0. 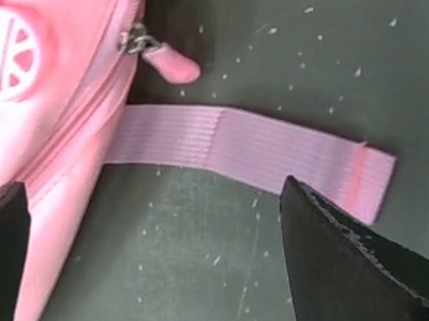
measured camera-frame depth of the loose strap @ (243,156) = 9.1 inches
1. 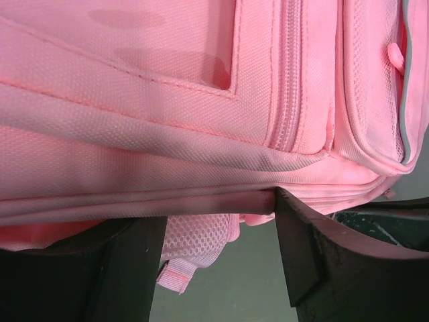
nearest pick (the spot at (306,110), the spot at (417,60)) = the spot at (306,110)
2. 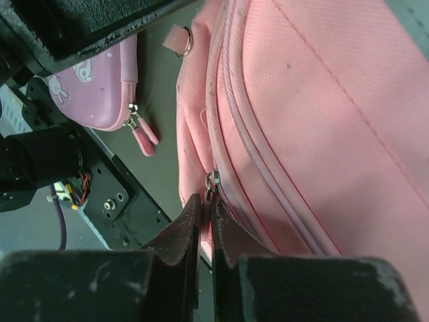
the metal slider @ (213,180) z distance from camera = 5.3 inches
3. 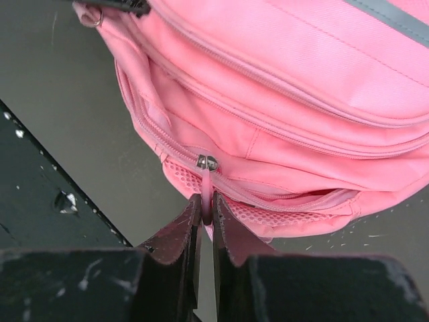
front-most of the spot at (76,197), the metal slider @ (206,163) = the metal slider @ (206,163)
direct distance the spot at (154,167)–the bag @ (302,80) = 5.2 inches
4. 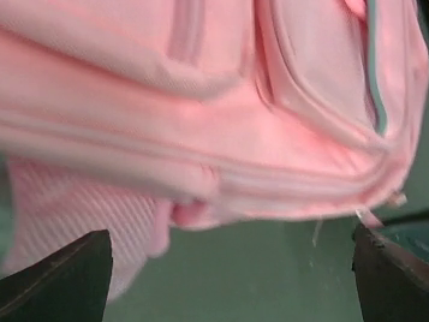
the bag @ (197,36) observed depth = 6.6 inches
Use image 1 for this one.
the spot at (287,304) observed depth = 11.1 inches
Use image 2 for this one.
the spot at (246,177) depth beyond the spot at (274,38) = 0.8 inches
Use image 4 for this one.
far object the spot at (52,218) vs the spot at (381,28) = the spot at (381,28)
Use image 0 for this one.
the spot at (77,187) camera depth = 9.1 inches
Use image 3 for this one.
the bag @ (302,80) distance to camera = 6.1 inches
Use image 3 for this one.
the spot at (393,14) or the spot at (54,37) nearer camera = the spot at (393,14)
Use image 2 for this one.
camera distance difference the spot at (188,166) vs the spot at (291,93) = 1.4 inches
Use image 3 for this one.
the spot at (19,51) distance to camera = 8.2 inches
